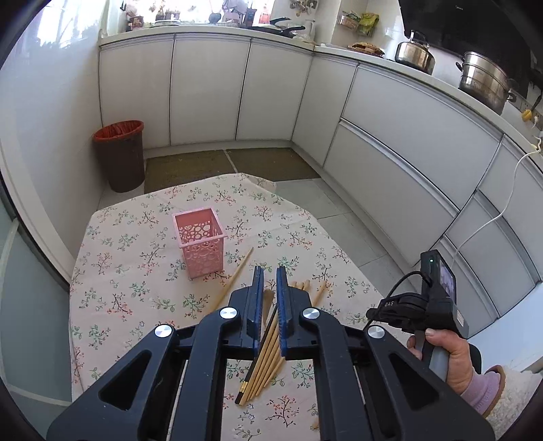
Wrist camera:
depth at the red liner: 76 centimeters
measured depth of the floral tablecloth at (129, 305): 28 centimeters
distance the red liner at (115, 132) to the pink perforated basket at (200, 241): 95 centimeters
distance camera to the pink perforated basket: 30 centimeters
the pink perforated basket span: 12 centimeters
